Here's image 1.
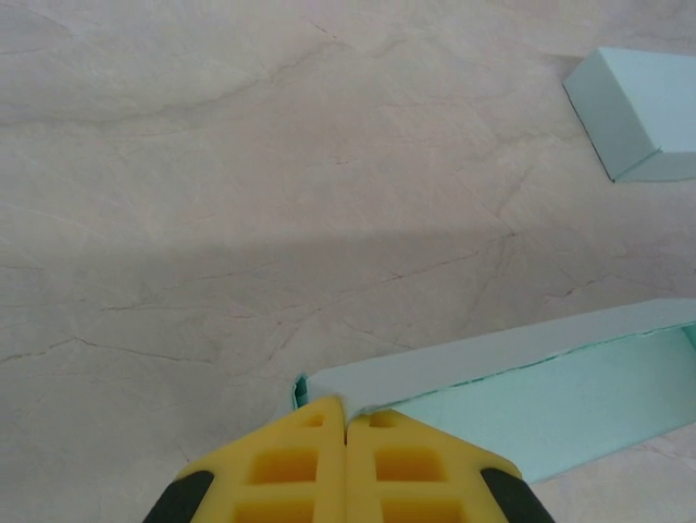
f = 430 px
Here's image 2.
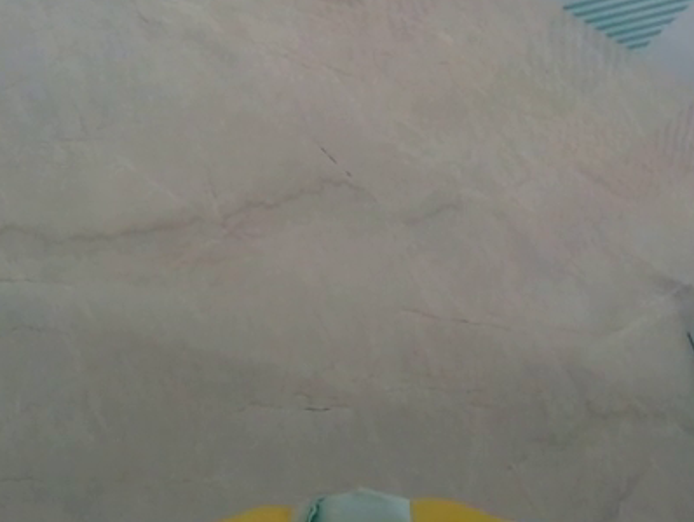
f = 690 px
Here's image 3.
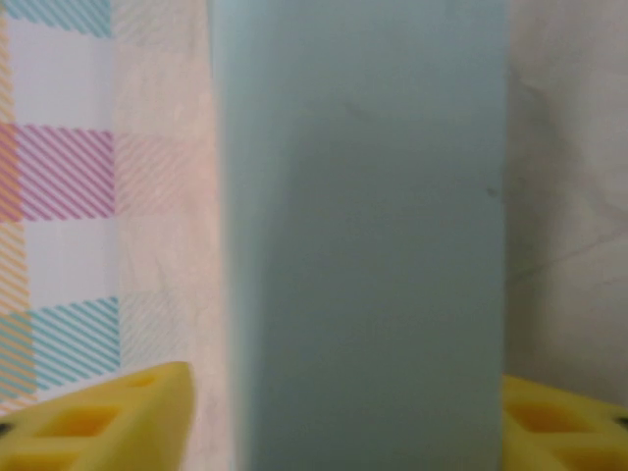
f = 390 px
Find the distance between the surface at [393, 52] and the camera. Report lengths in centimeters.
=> 5.6 centimetres
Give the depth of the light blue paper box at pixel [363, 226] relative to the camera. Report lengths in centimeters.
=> 5.8 centimetres
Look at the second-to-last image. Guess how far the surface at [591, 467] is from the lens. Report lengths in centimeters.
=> 27.3 centimetres
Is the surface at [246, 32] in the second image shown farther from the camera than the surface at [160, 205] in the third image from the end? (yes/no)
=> yes
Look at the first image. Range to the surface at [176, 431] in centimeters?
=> 18.6 centimetres
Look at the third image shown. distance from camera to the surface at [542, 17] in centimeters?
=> 9.2 centimetres
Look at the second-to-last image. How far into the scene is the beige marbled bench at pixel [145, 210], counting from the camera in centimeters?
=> 22.7 centimetres
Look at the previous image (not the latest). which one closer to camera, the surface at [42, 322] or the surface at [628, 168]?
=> the surface at [42, 322]
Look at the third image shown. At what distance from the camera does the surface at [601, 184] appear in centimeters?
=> 8.5 centimetres
